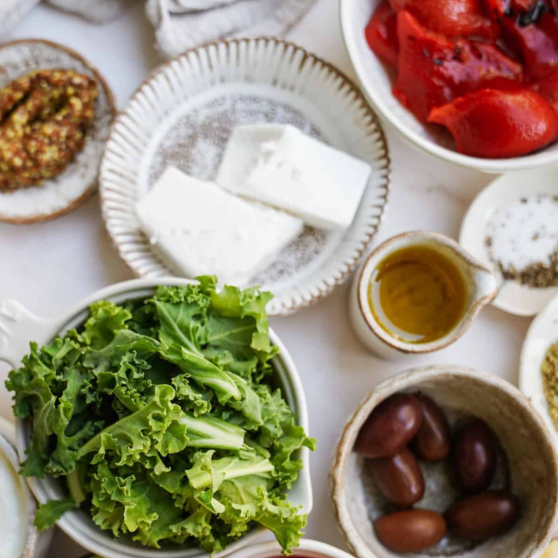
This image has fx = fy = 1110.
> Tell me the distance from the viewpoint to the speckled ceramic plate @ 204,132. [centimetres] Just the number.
54.4
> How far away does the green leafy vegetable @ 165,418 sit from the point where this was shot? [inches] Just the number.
16.2
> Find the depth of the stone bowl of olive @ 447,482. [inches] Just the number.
20.5
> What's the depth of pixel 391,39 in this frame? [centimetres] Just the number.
50.8
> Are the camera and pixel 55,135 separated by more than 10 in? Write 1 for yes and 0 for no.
1
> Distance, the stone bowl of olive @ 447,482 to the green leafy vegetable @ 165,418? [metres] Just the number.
0.170
